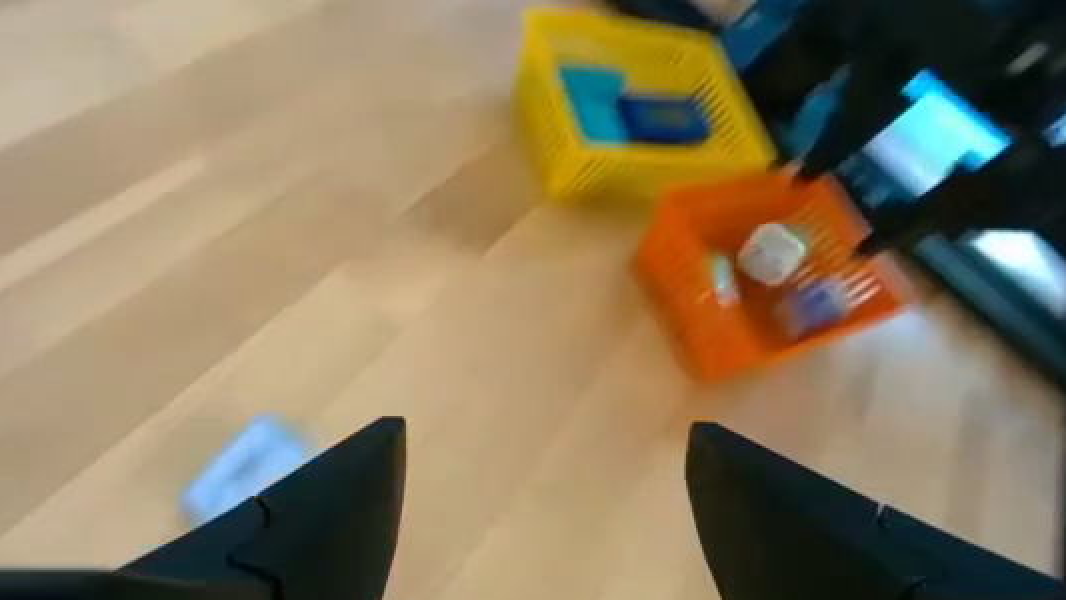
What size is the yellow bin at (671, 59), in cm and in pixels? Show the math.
Actual span ~ 15.8 cm
Edges: (519, 105), (749, 100)
Apparent span = sqrt((749 - 519)**2 + (105 - 100)**2) = 230 px
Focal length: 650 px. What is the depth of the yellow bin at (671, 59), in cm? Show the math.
Depth = focal length * actual span / apparent span = 650 * 15.8 / 230 = 44.7 cm
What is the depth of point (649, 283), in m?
0.40
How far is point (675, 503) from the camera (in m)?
0.34
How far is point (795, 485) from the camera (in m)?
0.08
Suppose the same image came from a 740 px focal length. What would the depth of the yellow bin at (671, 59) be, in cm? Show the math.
Depth = focal length * actual span / apparent span = 740 * 15.8 / 230 = 50.8 cm
